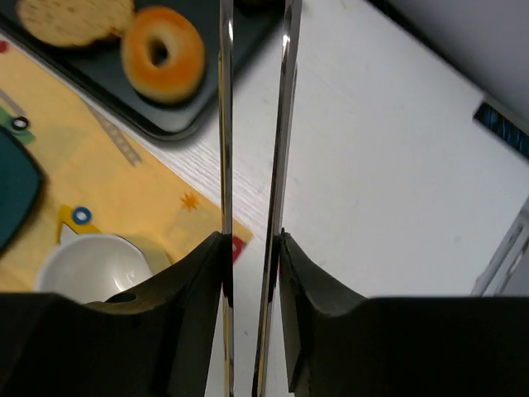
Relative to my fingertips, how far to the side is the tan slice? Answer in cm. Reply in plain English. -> About 20.6 centimeters left.
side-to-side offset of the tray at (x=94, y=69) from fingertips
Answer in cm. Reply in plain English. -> Estimate: 18.1 centimeters left.
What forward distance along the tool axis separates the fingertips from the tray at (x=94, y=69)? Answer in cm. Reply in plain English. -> The tray at (x=94, y=69): 25.1 centimeters.
